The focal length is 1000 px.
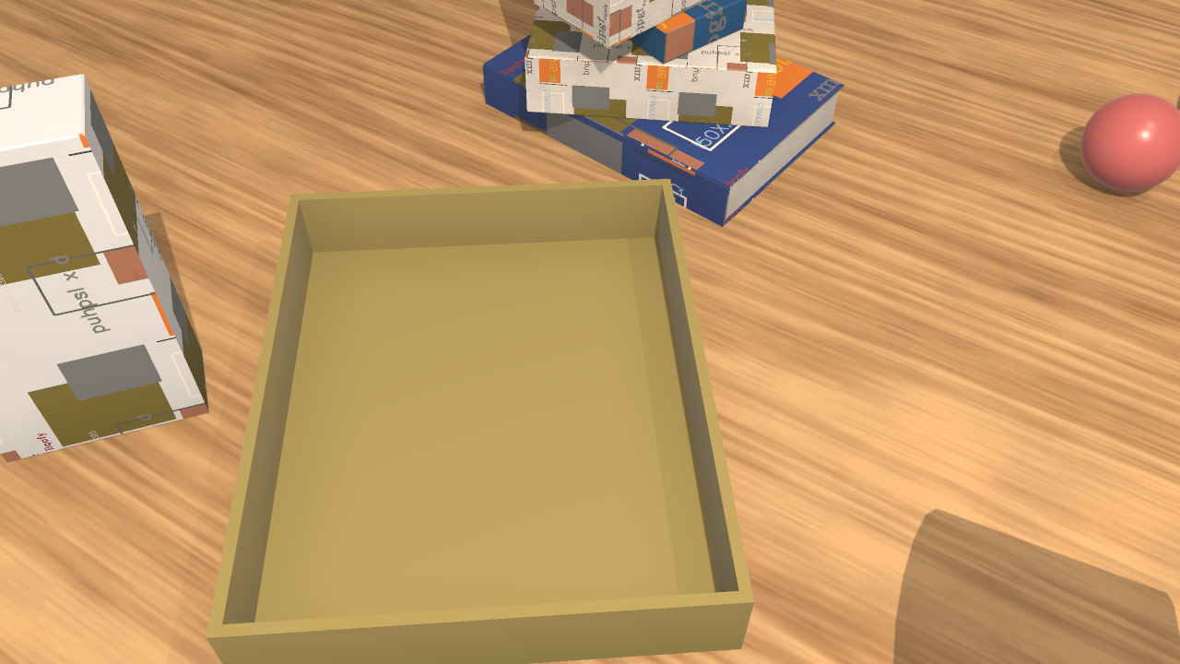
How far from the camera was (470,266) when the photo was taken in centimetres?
55.5

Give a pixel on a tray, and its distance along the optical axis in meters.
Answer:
[481, 438], 0.477 meters

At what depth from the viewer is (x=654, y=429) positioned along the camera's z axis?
1.581 ft

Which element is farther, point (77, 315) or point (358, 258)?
point (358, 258)

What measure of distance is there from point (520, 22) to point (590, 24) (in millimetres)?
198

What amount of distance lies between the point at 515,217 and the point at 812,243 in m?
0.170

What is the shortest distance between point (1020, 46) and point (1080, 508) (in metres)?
0.389

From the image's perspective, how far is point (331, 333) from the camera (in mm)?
521

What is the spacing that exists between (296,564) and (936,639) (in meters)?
0.271

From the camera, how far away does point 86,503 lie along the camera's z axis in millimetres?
455

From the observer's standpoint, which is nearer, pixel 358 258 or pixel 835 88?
pixel 358 258

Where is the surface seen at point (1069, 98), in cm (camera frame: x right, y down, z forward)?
(32.0, -15.6, 67.1)

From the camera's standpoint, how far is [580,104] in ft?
1.961

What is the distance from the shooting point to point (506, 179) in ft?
2.001

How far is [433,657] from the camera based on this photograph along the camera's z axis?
396 millimetres

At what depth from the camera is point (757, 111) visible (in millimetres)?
589

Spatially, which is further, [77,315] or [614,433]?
[614,433]

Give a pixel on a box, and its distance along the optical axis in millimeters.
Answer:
[81,285], 412 millimeters

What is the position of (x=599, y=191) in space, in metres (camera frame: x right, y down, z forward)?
(0.005, -0.076, 0.544)
